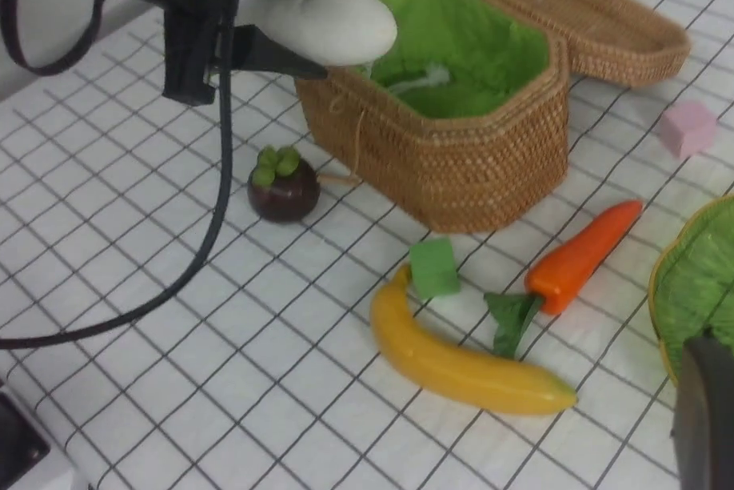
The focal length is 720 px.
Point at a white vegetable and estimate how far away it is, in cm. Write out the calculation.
Location: (321, 18)
Opposite edges: (256, 24), (395, 24)
Size in pixels = 395 - 256 = 139 px
True size ~ 8.2 cm
Distance = focal length * true size / size in pixels = 720 * 8.2 / 139 = 42.5 cm
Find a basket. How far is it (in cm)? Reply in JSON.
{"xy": [588, 18], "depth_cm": 77.4}
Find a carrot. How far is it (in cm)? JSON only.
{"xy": [560, 275], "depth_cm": 56.5}
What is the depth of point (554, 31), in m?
0.63
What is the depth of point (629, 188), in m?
0.66
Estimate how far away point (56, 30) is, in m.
0.94
